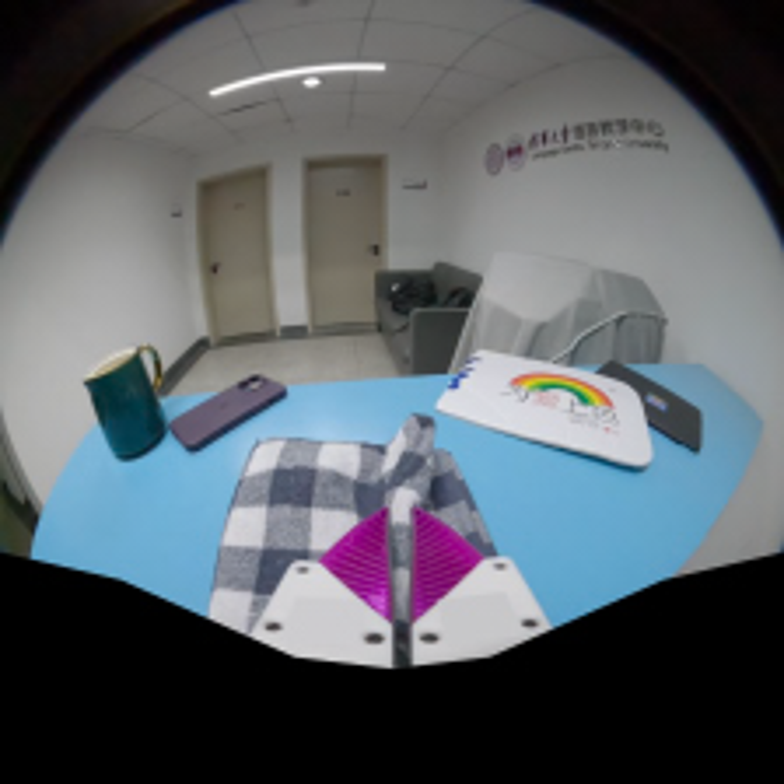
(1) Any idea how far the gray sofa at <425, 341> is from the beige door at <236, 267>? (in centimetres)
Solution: 282.3 cm
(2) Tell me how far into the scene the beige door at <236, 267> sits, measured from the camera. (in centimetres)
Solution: 317.7 cm
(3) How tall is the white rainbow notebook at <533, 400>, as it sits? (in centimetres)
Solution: 2.2 cm
